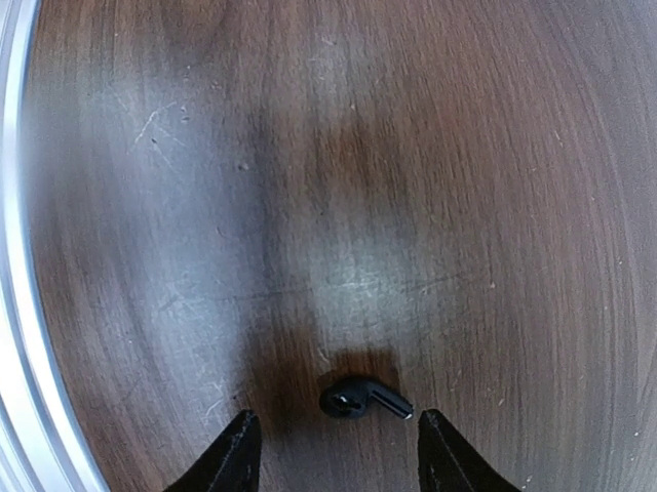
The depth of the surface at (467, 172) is 0.115 metres.
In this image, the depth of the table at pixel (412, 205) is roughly 0.113 metres.
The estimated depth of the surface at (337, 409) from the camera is 0.102 metres.
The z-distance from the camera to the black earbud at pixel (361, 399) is 0.102 metres.
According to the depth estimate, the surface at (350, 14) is 0.109 metres from the camera.
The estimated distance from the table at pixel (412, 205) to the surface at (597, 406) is 0.144 metres.
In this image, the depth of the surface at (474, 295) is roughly 0.116 metres.
